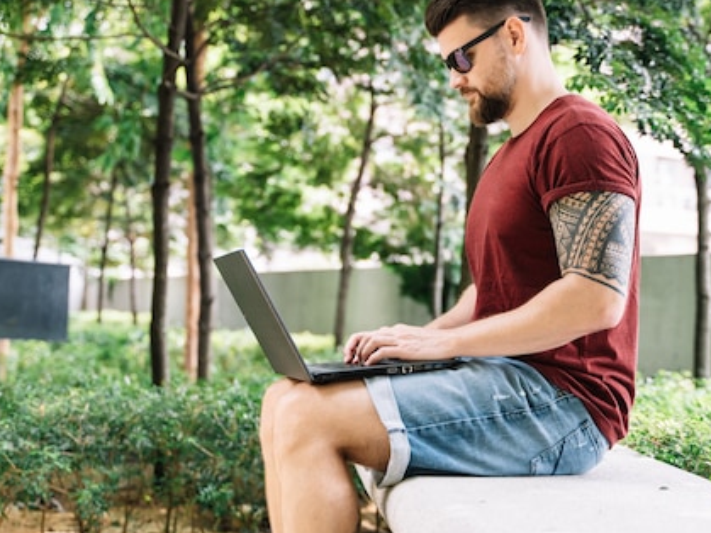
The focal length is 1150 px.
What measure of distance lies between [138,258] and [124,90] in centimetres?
1949

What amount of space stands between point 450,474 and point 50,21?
7891mm

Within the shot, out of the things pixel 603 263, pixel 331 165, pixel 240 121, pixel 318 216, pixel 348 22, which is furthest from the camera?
pixel 318 216

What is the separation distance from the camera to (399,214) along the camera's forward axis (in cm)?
1674

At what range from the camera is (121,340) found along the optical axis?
663 inches

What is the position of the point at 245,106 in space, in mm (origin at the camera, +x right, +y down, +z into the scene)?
(-1235, -1797, 12854)

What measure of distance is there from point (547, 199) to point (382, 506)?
3.07 feet

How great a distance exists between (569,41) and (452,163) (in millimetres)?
9034

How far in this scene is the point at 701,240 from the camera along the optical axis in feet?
28.6

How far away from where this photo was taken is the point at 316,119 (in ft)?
47.7

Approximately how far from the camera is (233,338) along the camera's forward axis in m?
17.2

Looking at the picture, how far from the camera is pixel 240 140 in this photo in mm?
15174

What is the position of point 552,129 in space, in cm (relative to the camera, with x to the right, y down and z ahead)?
(52, -36, 298)

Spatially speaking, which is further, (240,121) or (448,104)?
(240,121)

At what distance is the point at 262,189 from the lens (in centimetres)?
1763

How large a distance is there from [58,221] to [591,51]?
20544 millimetres

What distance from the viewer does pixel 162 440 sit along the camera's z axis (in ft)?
20.1

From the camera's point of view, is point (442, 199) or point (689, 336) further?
point (442, 199)

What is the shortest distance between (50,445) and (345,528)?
3.51 meters

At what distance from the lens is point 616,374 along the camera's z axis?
3128 millimetres

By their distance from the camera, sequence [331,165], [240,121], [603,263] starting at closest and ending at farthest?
[603,263] < [240,121] < [331,165]

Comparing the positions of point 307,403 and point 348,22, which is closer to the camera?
point 307,403

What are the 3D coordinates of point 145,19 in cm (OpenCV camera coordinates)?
(-210, -246, 1145)
